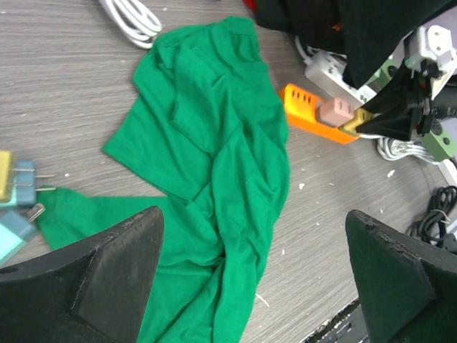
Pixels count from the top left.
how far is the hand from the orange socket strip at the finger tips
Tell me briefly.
0.360m away.
